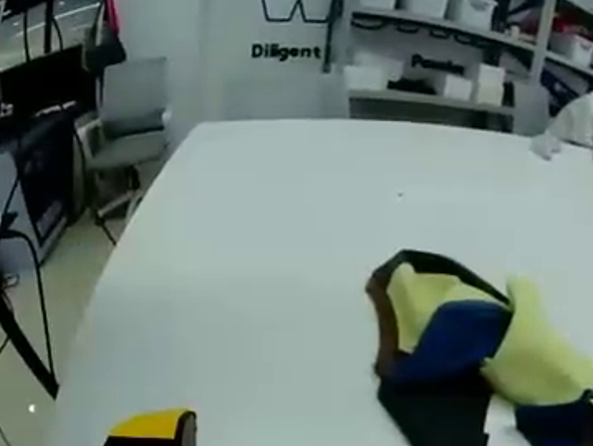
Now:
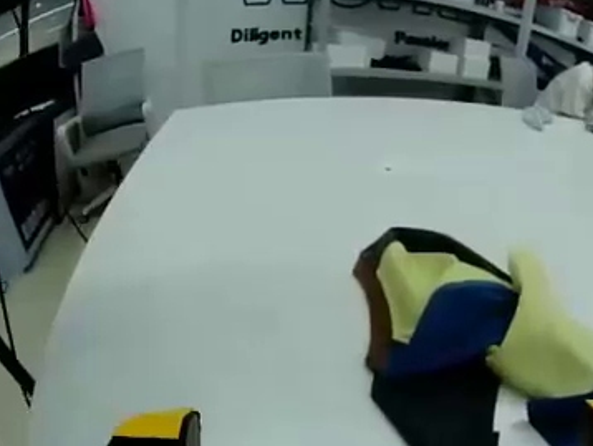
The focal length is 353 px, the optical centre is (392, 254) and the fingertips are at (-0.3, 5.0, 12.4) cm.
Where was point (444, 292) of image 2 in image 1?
[445, 310]
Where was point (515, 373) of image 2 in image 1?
[506, 383]
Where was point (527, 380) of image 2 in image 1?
[516, 389]
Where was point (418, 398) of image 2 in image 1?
[419, 402]
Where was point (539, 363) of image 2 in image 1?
[528, 375]
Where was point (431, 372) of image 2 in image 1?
[431, 379]
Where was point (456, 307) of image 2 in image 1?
[455, 323]
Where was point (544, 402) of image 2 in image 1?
[531, 409]
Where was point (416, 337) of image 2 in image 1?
[419, 348]
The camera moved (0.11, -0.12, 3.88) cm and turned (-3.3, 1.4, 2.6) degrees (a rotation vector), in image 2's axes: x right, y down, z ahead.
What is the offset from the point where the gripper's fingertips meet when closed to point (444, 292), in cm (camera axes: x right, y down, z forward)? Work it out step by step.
Same point in image 1: (445, 310)
Lens distortion: small
Corrected for the turn = (445, 310) rotated by (3.3, -1.4, -2.6) degrees = (438, 287)
Shift in x = 438 - 444 = -6 px, too small to triangulate
Estimated depth ≈ 28.5 cm
Right of the camera = (x - centre x) * depth / focal length = (444 - 392) * 28.5 / 353 = 4.2 cm
Down from the camera = (y - centre y) * depth / focal length = (292 - 254) * 28.5 / 353 = 3.1 cm
Offset = (right, down, depth) - fingertips = (4.2, 3.1, 28.5) - (-0.3, 5.0, 12.4) = (4.5, -1.9, 16.1) cm
Between the fingers? no
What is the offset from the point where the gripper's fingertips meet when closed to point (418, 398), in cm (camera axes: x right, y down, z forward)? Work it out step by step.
Same point in image 1: (419, 402)
Lens distortion: small
Corrected for the turn = (419, 402) rotated by (3.3, -1.4, -2.6) degrees = (416, 377)
Shift in y = 377 - 398 = -21 px
Pixels from centre = 377 - 254 = 123 px
Depth = (focal length * move down - pixels from centre * move ahead) / shift = (353 * (-0.12) - 123 * 3.88) / (-21) = (-42.36 - 477.24) / (-21) = -519.6 / (-21) = 24.7 cm
Right of the camera ≈ 2.0 cm
Down from the camera ≈ 10.7 cm
Offset = (right, down, depth) - fingertips = (2.0, 10.7, 24.7) - (-0.3, 5.0, 12.4) = (2.3, 5.7, 12.3) cm
Between the fingers? no
